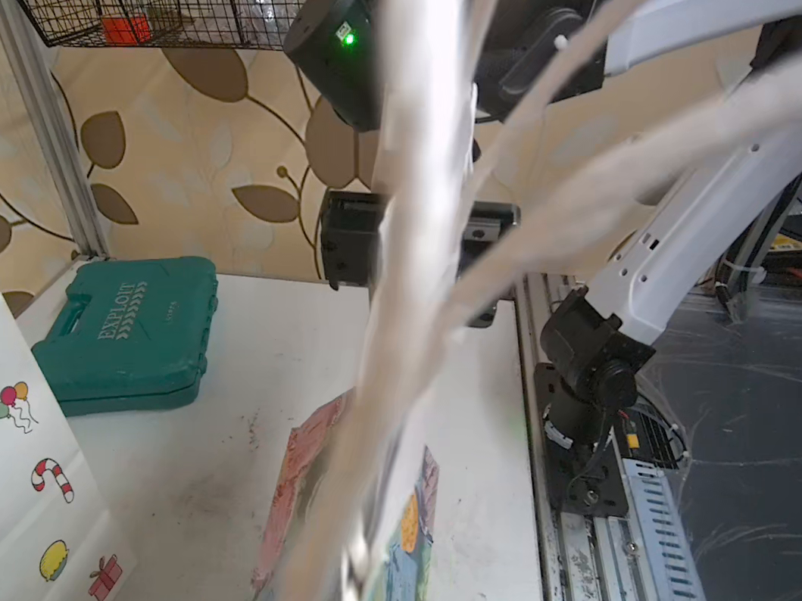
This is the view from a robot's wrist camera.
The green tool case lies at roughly 57.6 cm from the camera.
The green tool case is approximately 18.9 cm in width.
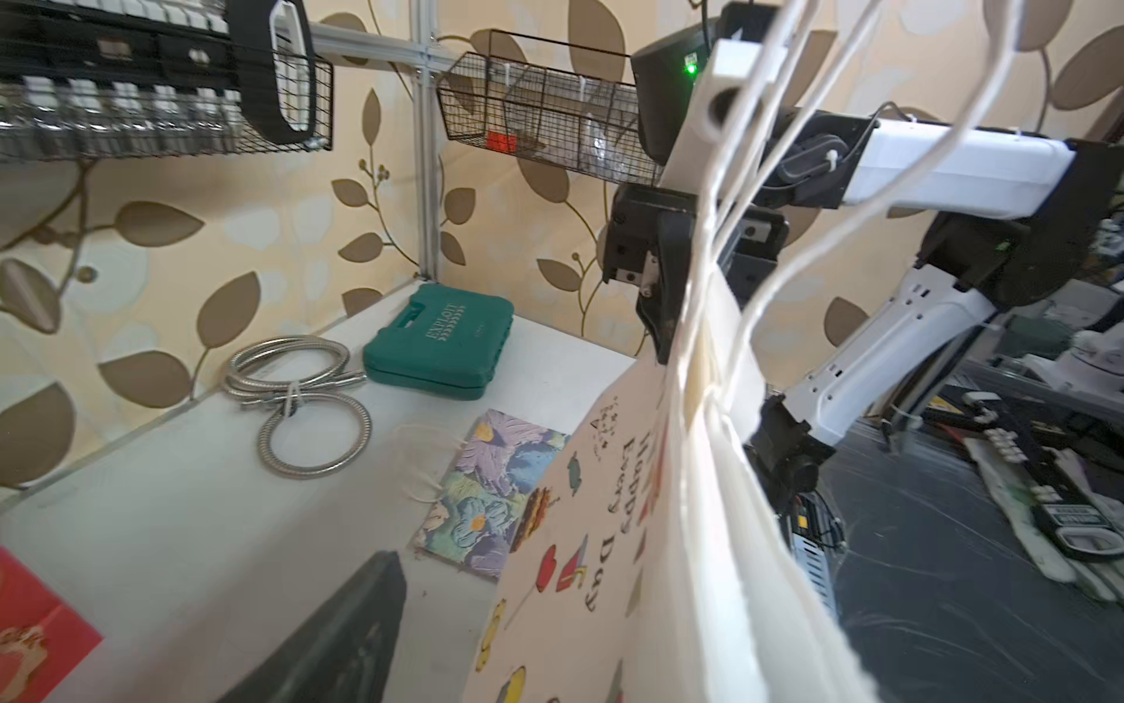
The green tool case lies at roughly 61.2 cm from the camera.
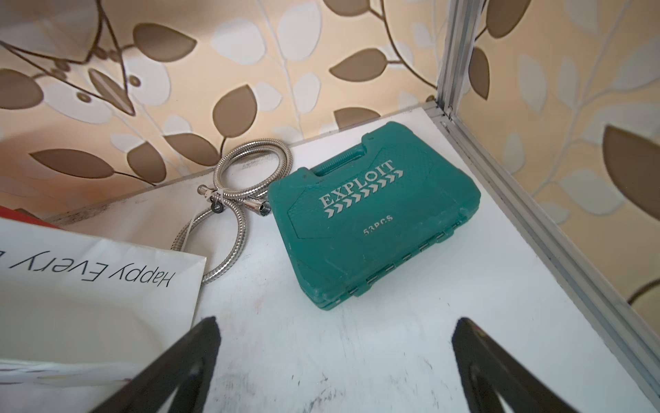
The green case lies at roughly 29.5 cm from the camera.
